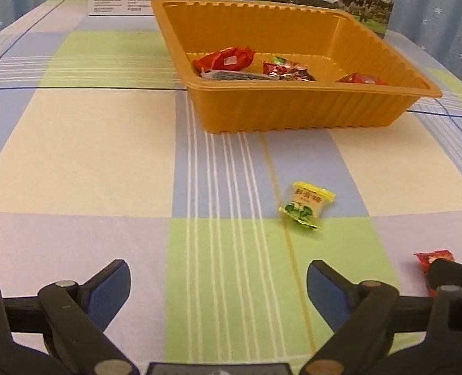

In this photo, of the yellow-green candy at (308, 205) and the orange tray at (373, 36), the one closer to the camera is the yellow-green candy.
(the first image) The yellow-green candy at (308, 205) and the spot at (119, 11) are 18.6 inches apart.
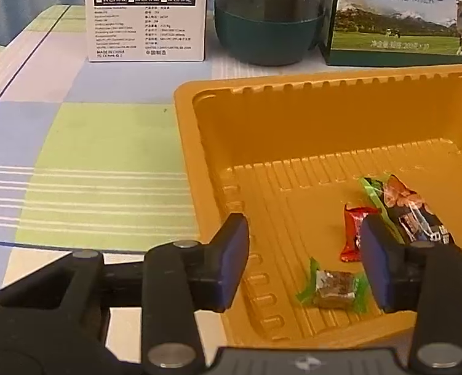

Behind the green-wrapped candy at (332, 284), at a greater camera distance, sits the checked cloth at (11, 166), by 3.4 inches.
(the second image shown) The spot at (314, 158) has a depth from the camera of 14.5 inches.
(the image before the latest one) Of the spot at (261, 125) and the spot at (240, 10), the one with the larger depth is the spot at (240, 10).
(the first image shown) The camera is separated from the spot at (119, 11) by 20.5 inches.
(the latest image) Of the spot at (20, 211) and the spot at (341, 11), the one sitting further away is the spot at (341, 11).
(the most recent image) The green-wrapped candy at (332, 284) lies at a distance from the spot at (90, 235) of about 6.5 inches.
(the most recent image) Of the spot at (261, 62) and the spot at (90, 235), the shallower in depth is the spot at (90, 235).
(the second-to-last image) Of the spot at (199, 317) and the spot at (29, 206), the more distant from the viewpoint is the spot at (29, 206).
